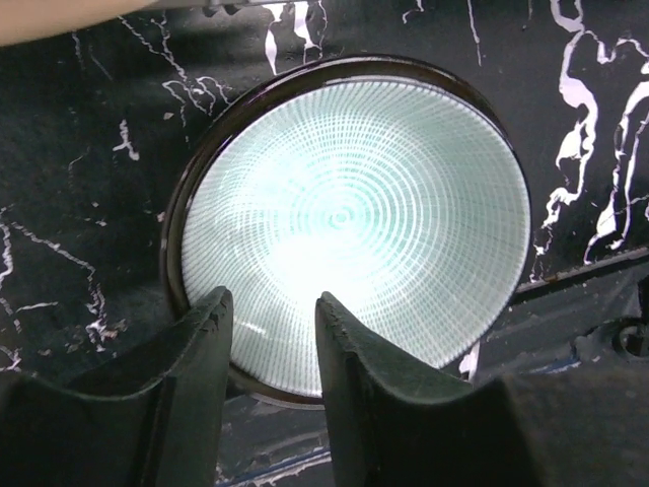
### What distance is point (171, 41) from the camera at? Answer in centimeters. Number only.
16.0

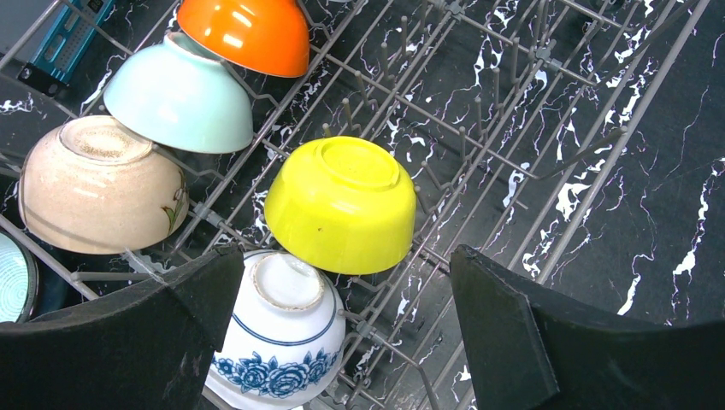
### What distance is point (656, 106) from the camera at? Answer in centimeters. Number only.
38.5

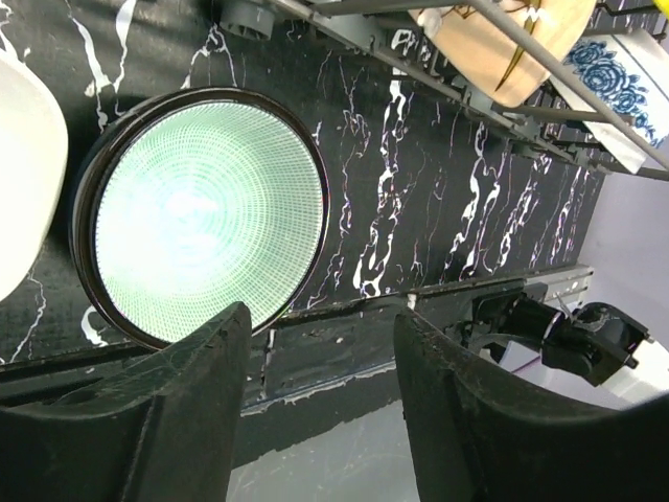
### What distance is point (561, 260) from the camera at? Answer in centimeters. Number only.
69.7

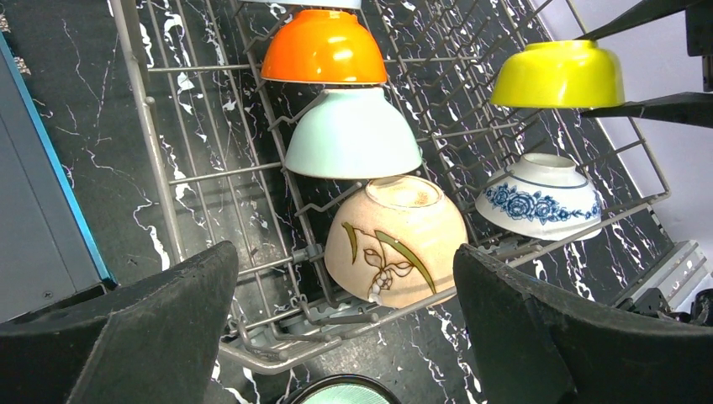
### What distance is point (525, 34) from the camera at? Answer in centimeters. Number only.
66.5

